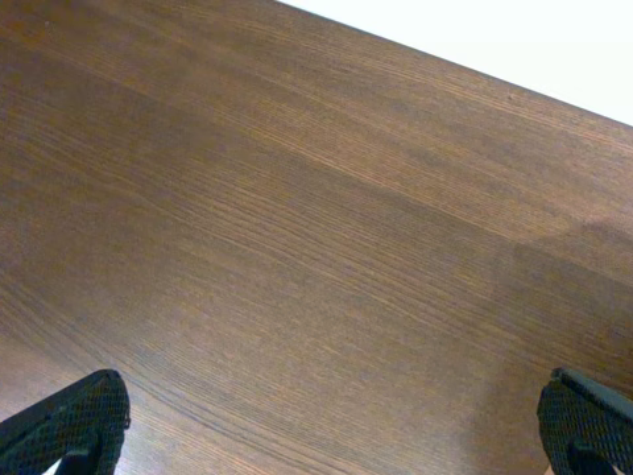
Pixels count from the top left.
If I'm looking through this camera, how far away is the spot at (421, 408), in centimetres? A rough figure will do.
Roughly 38 centimetres.

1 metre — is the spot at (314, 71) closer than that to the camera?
Yes.

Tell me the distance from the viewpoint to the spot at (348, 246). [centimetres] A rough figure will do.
Roughly 41 centimetres.

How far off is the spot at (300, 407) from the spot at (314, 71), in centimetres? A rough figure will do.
Roughly 33 centimetres.

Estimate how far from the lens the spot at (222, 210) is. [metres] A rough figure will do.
Roughly 0.43 metres.

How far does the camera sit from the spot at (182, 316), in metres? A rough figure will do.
Roughly 0.42 metres.

